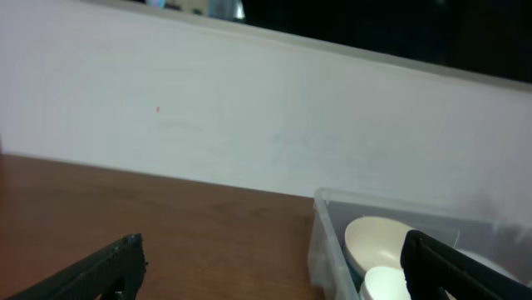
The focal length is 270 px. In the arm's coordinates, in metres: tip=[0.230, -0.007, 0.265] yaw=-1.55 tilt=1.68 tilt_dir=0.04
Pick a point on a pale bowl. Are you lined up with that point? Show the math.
Pale bowl: at (378, 240)
Going straight down, the gripper lands: below the image
Error right in the image ~ 0.242 m
Error up in the image ~ 0.309 m
Image right, in the arm's axes = (cos(yaw), sin(yaw)) = (cos(-1.55), sin(-1.55)) = (0.021, -1.000)
Image up, in the arm's axes = (-sin(yaw), cos(yaw)) = (1.000, 0.021)
Move = error right * image right + error up * image up = 0.242 * (0.021, -1.000) + 0.309 * (1.000, 0.021) = (0.314, -0.236) m
Target = tip + move = (0.230, -0.007) + (0.314, -0.236) = (0.544, -0.243) m
Length of the move = sqrt(0.314**2 + (-0.236)**2) = 0.393 m
Lined up (within 0.02 m)? 0.393 >= 0.02, so no
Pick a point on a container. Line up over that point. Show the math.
Container: at (327, 242)
Going straight down, the gripper lands: below the image
Error right in the image ~ 0.112 m
Error up in the image ~ 0.209 m
Image right, in the arm's axes = (cos(yaw), sin(yaw)) = (cos(-1.55), sin(-1.55)) = (0.021, -1.000)
Image up, in the arm's axes = (-sin(yaw), cos(yaw)) = (1.000, 0.021)
Move = error right * image right + error up * image up = 0.112 * (0.021, -1.000) + 0.209 * (1.000, 0.021) = (0.211, -0.108) m
Target = tip + move = (0.230, -0.007) + (0.211, -0.108) = (0.441, -0.115) m
Length of the move = sqrt(0.211**2 + (-0.108)**2) = 0.237 m
Lined up already (within 0.02 m)? 0.237 >= 0.02, so no
